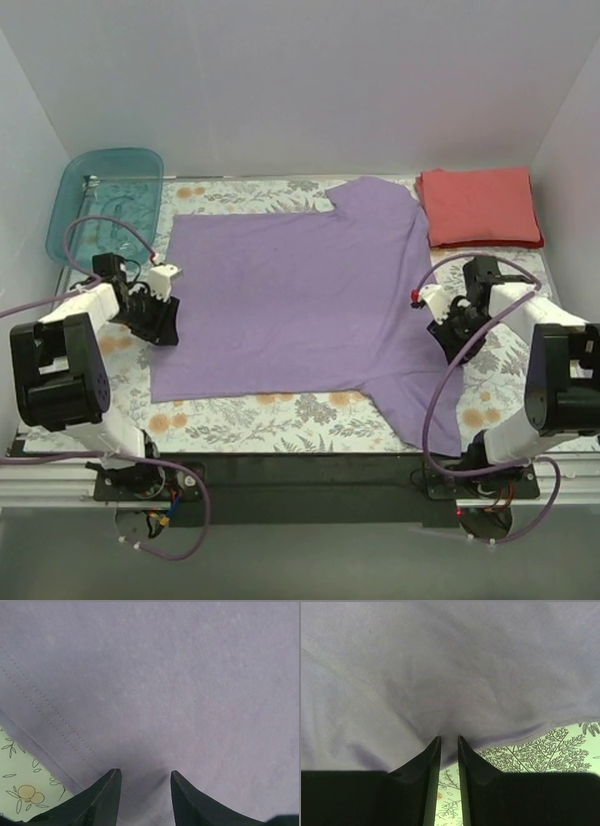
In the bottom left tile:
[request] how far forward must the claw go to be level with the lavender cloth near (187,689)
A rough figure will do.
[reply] 4 cm forward.
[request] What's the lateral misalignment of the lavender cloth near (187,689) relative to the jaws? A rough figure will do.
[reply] Approximately 3 cm to the right.
